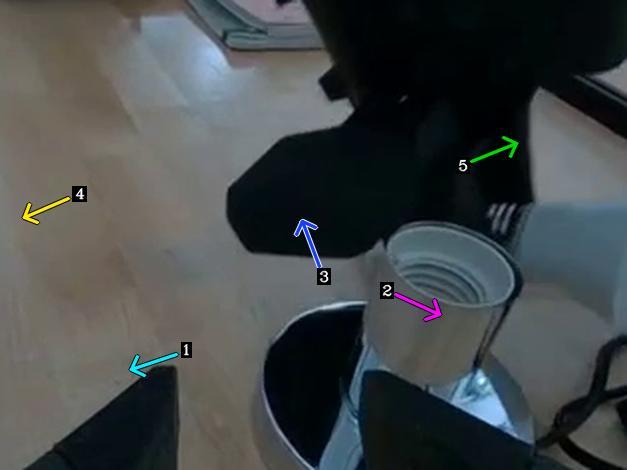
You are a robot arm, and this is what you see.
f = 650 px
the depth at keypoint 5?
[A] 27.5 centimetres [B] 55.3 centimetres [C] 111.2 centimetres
[A]
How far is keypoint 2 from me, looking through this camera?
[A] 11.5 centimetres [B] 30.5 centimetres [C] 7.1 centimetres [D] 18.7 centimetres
[D]
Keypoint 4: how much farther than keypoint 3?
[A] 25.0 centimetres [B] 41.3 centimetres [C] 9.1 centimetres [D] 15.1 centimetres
[C]
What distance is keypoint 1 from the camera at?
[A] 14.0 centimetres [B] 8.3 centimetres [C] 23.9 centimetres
[C]
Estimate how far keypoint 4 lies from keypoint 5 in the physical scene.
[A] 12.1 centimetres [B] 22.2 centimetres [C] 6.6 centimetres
[B]
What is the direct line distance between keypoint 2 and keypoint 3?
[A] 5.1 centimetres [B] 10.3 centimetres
[A]
